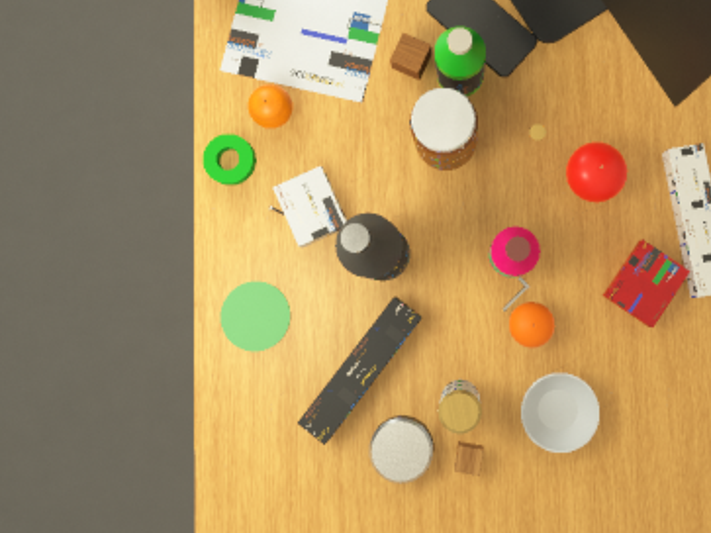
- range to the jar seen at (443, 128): 1.015 m.
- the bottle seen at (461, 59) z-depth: 1.027 m.
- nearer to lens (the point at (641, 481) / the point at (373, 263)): The point at (373, 263).
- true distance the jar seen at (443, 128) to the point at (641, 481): 0.547 m.
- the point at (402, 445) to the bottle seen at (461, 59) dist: 0.509 m.
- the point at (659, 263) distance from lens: 1.089 m.
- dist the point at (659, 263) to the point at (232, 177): 0.599 m.
